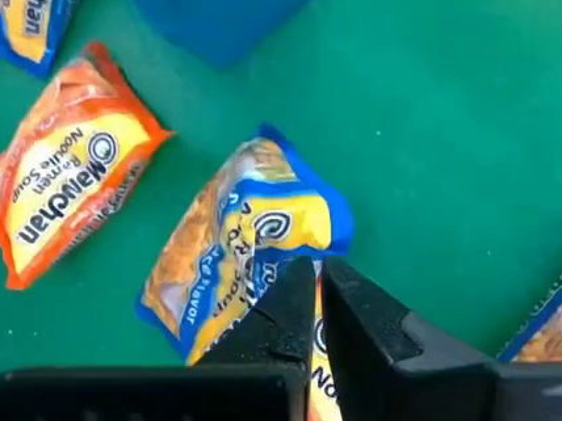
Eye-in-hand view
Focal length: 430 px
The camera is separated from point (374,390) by 67mm.
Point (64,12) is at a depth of 343mm.
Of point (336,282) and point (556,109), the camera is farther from point (556,109).
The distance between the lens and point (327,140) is 259mm.
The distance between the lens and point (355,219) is 245mm.
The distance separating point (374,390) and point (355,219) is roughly 182mm.
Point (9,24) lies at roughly 340mm from the camera.
